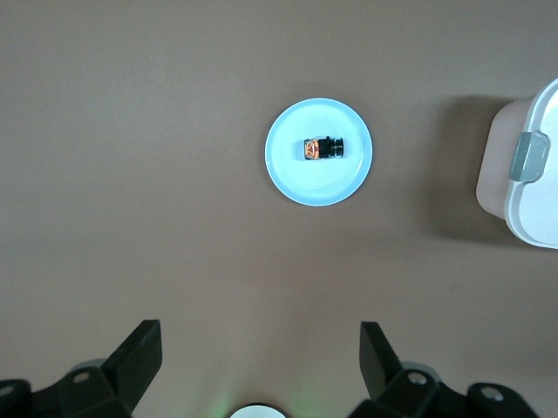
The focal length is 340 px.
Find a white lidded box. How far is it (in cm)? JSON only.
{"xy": [523, 187], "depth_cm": 45.4}
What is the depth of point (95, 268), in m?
0.662
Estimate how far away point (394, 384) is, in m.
0.105
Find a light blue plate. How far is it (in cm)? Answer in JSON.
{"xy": [294, 182], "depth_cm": 60.9}
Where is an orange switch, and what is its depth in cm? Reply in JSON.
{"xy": [323, 148], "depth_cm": 57.6}
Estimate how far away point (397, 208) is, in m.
0.621
